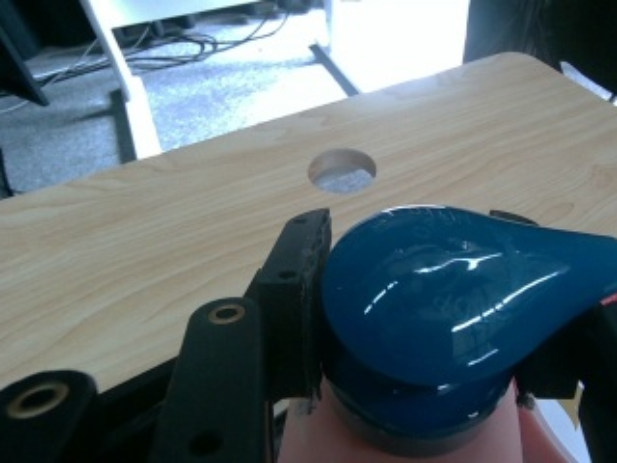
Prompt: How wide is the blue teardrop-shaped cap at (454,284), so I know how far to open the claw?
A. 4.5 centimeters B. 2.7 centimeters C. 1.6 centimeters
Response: A.

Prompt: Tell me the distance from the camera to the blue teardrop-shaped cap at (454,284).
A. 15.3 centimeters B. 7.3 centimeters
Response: B.

